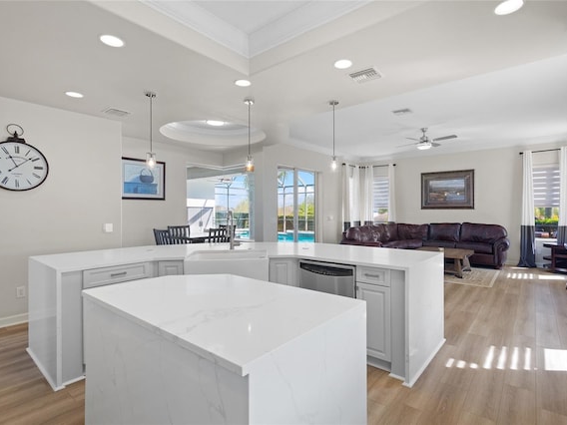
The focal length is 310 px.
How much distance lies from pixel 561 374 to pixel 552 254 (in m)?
4.64

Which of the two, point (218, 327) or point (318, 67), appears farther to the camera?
point (318, 67)

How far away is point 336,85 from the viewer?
3009 millimetres

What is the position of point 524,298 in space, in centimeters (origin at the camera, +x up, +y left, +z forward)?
(-117, -327, 414)

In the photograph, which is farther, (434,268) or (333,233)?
(333,233)

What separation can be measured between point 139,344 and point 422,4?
2.26 meters

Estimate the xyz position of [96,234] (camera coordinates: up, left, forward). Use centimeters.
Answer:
(-29, 241, 415)

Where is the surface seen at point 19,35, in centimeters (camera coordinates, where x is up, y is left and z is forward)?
(123, 182, 224)

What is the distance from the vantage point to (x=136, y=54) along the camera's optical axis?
246 centimetres

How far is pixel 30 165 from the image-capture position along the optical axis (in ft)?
11.8

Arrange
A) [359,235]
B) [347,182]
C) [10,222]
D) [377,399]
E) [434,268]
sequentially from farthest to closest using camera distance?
[347,182] → [359,235] → [10,222] → [434,268] → [377,399]

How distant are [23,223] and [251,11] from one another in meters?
3.32

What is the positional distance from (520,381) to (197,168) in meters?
6.08

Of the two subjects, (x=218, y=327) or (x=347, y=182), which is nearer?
(x=218, y=327)

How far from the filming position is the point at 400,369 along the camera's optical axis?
7.38 feet

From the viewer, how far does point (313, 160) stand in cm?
712

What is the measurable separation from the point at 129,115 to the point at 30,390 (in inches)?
119

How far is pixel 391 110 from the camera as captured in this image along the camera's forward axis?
182 inches

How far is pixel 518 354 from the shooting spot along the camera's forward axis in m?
2.58

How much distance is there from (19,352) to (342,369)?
3103 millimetres

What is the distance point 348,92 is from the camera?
3.18m

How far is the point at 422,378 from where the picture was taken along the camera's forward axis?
2258mm

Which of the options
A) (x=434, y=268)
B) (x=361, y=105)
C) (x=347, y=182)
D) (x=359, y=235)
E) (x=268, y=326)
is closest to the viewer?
(x=268, y=326)
